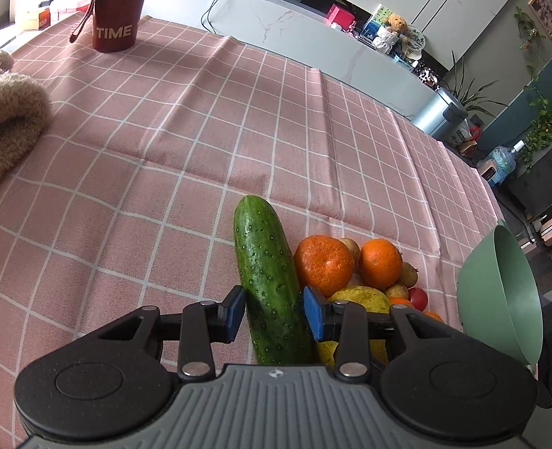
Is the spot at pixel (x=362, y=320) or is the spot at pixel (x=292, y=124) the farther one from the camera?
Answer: The spot at pixel (x=292, y=124).
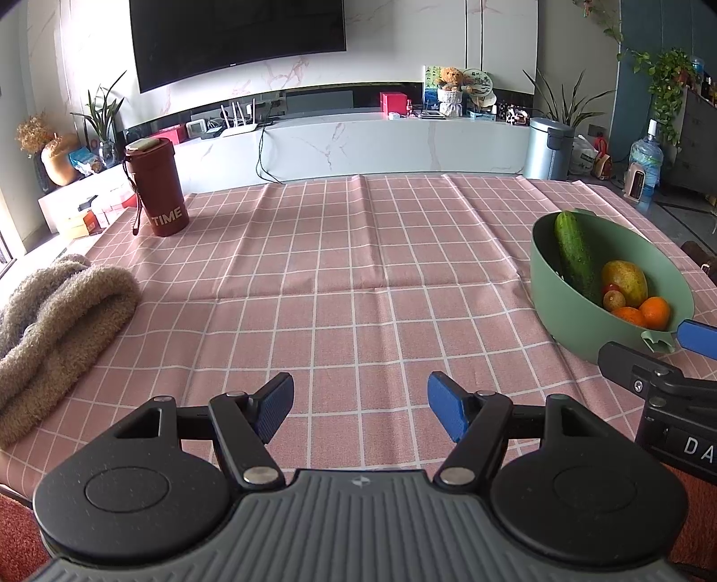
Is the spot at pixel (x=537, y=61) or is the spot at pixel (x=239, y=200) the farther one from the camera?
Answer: The spot at pixel (x=537, y=61).
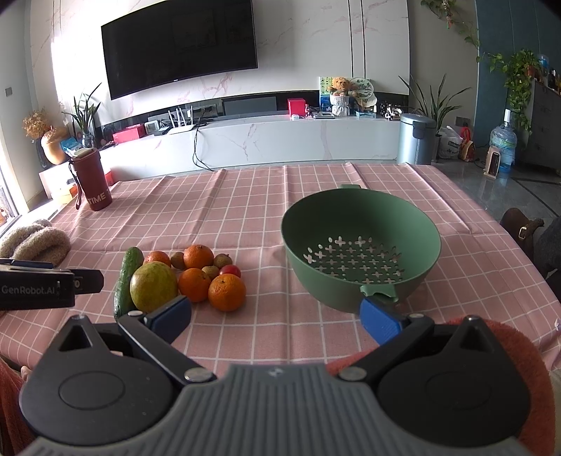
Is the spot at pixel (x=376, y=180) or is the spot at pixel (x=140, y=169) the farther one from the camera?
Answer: The spot at pixel (x=140, y=169).
